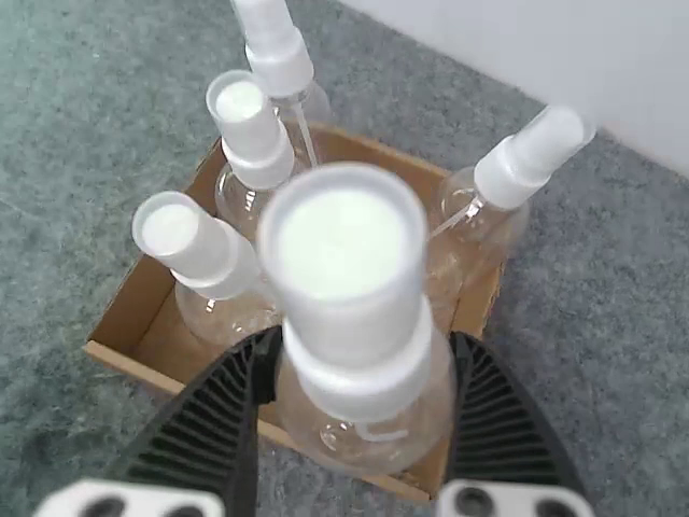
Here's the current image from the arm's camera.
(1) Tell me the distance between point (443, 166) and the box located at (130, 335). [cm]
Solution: 25.5 cm
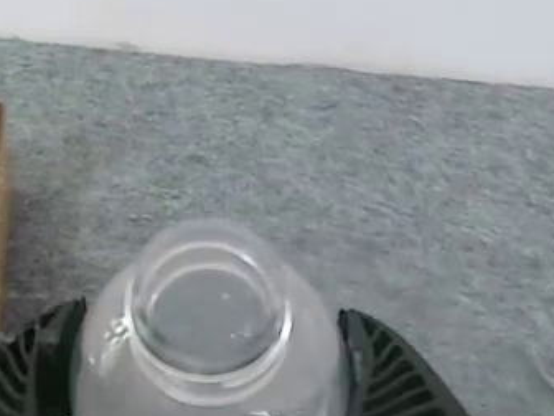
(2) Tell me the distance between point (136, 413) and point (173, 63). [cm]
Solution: 40.7 cm
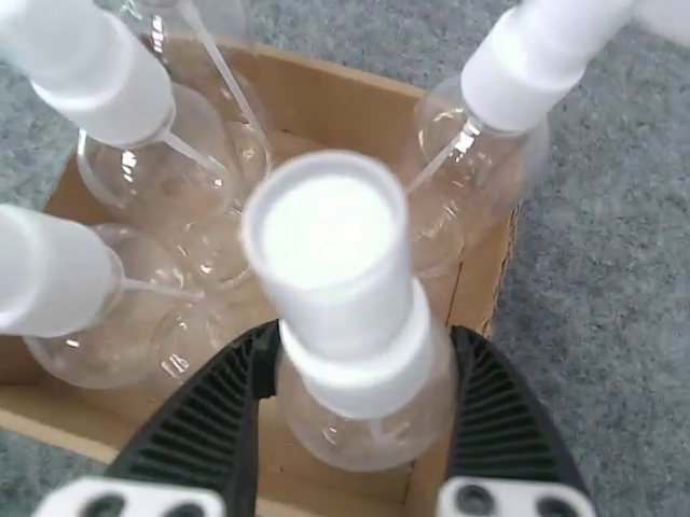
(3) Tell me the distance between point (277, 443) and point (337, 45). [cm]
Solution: 25.2 cm
